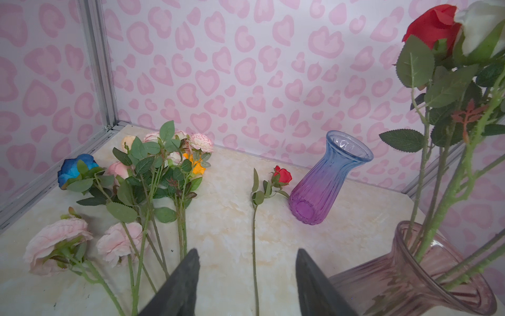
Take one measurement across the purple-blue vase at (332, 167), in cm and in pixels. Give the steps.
True span: about 22.9 cm
Edge pixels: (294, 215), (355, 138)
Apparent span = sqrt((355 - 294)^2 + (215 - 138)^2) = 98 px
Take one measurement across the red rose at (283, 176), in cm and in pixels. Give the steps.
True span: about 5.8 cm
Edge pixels: (274, 168), (289, 181)
Apparent span = sqrt((289 - 274)^2 + (181 - 168)^2) = 20 px
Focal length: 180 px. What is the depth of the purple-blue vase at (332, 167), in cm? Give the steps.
Depth = focal length * true span / apparent span = 180 * 22.9 / 98 = 42.1 cm
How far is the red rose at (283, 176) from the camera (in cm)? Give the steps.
Depth = focal length * true span / apparent span = 180 * 5.8 / 20 = 52.2 cm
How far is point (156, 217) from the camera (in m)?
0.374
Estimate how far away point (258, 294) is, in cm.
31.9
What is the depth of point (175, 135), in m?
0.505
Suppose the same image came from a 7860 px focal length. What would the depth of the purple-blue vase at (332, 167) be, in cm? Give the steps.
Depth = focal length * true span / apparent span = 7860 * 22.9 / 98 = 1836.7 cm
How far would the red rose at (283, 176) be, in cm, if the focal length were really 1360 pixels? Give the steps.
Depth = focal length * true span / apparent span = 1360 * 5.8 / 20 = 394.4 cm
